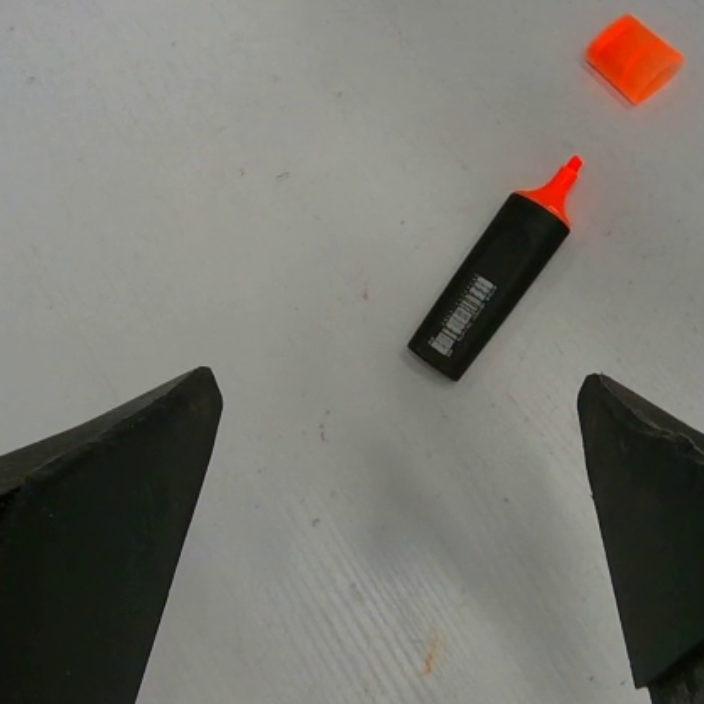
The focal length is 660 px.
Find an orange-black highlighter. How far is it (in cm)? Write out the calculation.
Location: (527, 232)
Endpoints: (431, 366), (579, 158)
Size in the image = sqrt((579 - 431)^2 + (366 - 158)^2) = 255 px
Physical size ≈ 10.0 cm
Depth = focal length * physical size / size in the image = 660 * 10.0 / 255 = 25.9 cm
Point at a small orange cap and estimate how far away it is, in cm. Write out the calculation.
Location: (628, 54)
Endpoints: (604, 31), (663, 85)
Size in the image = sqrt((663 - 604)^2 + (85 - 31)^2) = 80 px
Physical size ≈ 3.3 cm
Depth = focal length * physical size / size in the image = 660 * 3.3 / 80 = 27.2 cm
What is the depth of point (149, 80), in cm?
30.8
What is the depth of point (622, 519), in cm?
12.1
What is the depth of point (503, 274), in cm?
24.9
